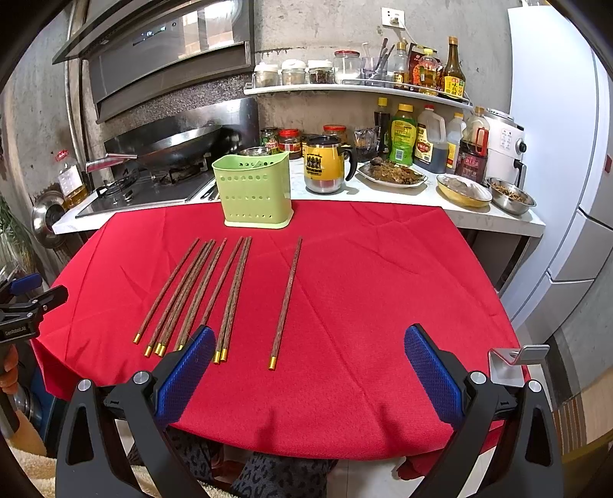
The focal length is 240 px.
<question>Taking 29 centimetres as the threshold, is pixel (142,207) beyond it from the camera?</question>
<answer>yes</answer>
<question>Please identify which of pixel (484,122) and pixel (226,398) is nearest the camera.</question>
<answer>pixel (226,398)</answer>
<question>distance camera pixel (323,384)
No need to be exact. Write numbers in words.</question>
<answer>twenty-three centimetres</answer>
